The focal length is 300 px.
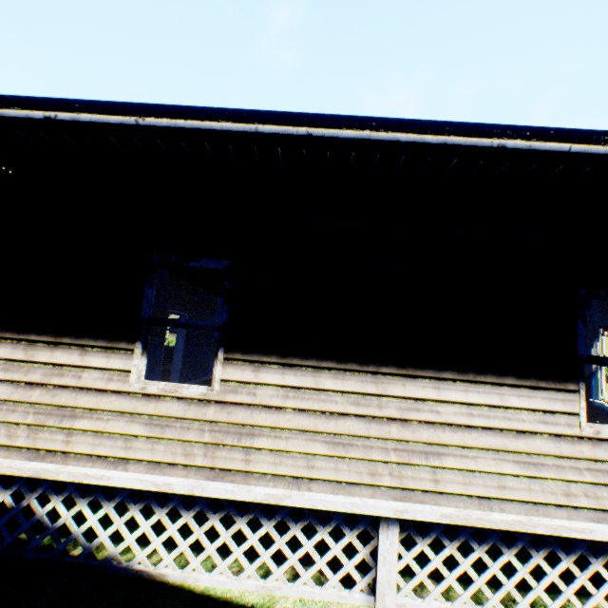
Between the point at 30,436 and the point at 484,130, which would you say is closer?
the point at 484,130

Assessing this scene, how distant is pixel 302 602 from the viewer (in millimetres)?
3148

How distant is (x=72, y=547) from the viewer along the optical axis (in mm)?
3633

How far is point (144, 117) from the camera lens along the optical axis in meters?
2.57

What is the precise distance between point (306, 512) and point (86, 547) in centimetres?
245

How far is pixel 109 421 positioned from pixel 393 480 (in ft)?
10.6

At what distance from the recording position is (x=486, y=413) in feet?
11.0

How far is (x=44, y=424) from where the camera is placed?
347 centimetres

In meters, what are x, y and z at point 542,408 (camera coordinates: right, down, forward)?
(2.62, 1.14, 3.34)

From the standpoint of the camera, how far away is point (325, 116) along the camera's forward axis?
2434 millimetres

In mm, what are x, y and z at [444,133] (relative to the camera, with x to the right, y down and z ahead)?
(1133, -1379, 2459)

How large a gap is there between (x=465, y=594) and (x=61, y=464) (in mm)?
4590

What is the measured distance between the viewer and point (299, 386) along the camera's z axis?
345cm

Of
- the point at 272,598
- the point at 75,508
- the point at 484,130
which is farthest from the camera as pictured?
the point at 75,508

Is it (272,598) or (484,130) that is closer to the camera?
(484,130)

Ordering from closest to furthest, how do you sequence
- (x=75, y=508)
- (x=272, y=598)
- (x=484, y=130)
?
(x=484, y=130) < (x=272, y=598) < (x=75, y=508)

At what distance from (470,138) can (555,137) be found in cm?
64

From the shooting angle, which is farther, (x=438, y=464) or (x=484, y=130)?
(x=438, y=464)

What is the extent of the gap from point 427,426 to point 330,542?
1651 mm

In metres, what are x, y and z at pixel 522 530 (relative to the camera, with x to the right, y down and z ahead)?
(2.22, 2.30, 3.08)

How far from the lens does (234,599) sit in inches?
122

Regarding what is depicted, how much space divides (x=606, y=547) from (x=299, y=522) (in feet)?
10.7

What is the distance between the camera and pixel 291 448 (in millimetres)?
3357
